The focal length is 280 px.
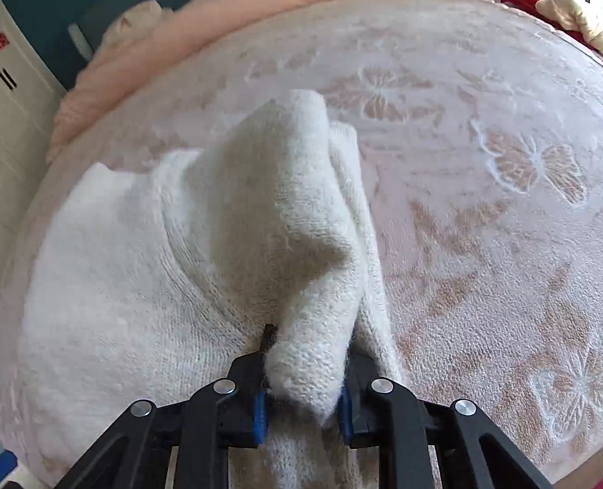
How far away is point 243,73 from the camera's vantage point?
1.262 feet

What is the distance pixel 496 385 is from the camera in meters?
0.097

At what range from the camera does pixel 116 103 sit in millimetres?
691

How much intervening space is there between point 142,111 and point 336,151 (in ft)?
1.806

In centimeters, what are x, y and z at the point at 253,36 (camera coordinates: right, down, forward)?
(-12.2, -53.4, 54.9)

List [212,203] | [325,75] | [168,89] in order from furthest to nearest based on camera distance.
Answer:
[168,89]
[325,75]
[212,203]

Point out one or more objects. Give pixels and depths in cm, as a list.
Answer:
- white knit garment (132,279): 13.7 cm
- bed (503,234): 13.6 cm

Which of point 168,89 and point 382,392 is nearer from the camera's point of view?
point 382,392

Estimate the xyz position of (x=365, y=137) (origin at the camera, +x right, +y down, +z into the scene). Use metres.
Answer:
(0.052, -0.090, 0.214)

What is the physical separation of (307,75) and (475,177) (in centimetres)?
25.2

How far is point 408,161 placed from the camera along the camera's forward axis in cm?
18.7

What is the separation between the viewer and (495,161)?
166 millimetres

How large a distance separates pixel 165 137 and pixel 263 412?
0.388m

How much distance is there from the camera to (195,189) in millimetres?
157

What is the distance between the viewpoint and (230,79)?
38.8 centimetres

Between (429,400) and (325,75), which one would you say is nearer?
(429,400)

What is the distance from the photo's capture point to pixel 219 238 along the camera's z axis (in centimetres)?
13.5

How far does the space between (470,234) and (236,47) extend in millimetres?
642
